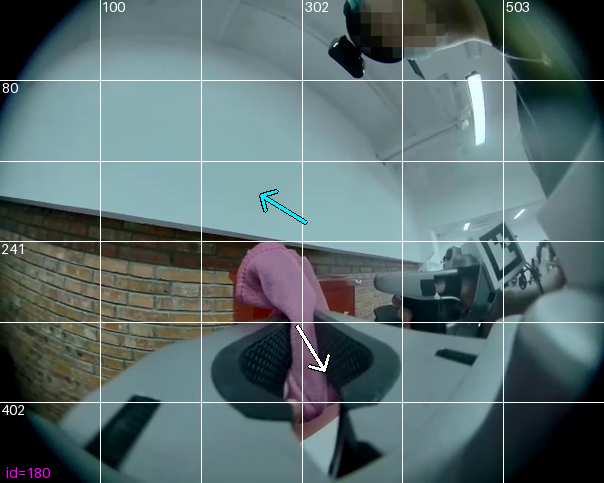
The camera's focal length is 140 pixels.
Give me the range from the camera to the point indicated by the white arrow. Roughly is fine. Depth: 9 cm.
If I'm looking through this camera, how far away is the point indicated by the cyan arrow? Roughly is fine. It's 57 cm away.
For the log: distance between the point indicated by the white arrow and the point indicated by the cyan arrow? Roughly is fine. About 59 cm apart.
